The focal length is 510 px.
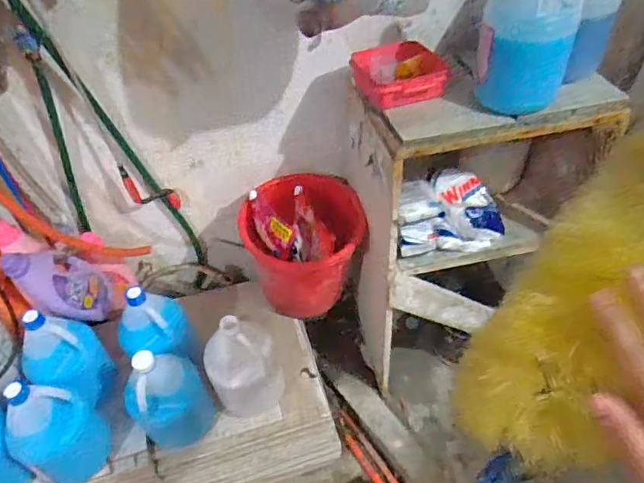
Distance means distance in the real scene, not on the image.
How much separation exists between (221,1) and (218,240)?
630 mm

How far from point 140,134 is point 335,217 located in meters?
0.489

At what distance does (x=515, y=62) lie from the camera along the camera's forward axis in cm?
89.1

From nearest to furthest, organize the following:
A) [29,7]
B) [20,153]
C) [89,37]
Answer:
[29,7] < [89,37] < [20,153]

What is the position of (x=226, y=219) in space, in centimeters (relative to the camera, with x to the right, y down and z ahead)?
(-25.8, -5.9, 136.3)

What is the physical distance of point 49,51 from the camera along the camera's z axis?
91.8cm

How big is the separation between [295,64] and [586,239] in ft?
2.780

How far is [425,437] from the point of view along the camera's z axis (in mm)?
1392

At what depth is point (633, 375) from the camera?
0.357 metres

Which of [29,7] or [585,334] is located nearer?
[585,334]

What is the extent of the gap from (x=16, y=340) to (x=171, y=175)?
19.32 inches

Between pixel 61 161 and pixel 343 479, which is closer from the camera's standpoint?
pixel 61 161

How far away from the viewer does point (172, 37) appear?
1024mm

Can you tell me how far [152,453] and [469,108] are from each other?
999mm

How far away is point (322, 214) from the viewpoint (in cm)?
124.4

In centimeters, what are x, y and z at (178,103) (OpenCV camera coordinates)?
(-31.7, -30.5, 111.4)

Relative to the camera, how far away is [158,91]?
3.559ft

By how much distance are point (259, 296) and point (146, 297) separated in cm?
38.4

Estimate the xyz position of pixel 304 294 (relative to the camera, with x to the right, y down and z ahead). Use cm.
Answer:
(-4.4, 13.1, 124.5)

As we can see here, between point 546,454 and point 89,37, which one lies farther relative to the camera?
point 89,37

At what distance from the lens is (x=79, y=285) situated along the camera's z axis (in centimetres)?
108.1

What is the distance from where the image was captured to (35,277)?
3.237 feet

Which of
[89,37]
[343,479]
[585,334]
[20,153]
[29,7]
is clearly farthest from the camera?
[343,479]
